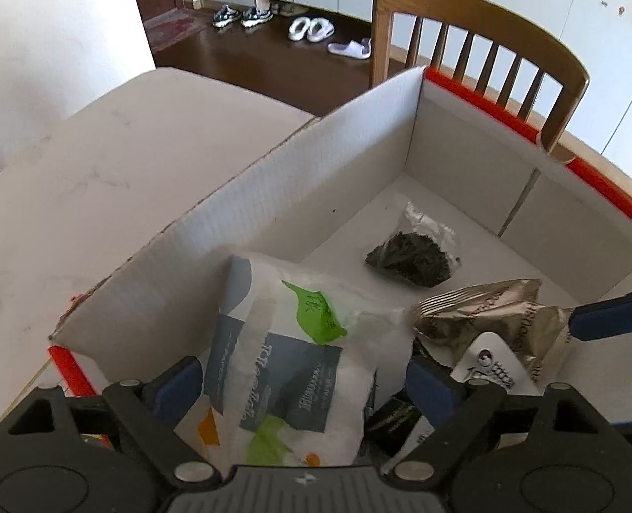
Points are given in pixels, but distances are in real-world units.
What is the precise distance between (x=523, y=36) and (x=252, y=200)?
666mm

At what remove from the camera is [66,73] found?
805mm

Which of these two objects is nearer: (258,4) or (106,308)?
(106,308)

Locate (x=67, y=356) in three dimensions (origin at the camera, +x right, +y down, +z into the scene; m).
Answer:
(-0.105, 0.041, 0.128)

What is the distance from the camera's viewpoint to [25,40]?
63.4 centimetres

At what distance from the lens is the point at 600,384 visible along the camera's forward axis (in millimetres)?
153

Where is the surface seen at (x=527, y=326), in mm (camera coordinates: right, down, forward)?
(125, 40, 191)

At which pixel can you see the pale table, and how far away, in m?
[32,217], 0.299 m

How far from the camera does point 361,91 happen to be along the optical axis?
1.669 m

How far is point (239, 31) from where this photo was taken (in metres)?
2.059

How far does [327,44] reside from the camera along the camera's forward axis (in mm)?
1909

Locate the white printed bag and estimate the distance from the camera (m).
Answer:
(288, 368), 0.159 m

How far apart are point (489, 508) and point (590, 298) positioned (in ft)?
0.866

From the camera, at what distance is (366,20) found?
1850 mm

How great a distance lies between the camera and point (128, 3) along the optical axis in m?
0.823

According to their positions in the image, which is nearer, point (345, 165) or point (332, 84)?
point (345, 165)

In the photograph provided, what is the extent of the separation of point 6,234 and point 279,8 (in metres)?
2.403

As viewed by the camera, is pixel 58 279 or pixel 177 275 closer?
pixel 177 275

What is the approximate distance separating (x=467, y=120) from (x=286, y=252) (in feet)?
0.505
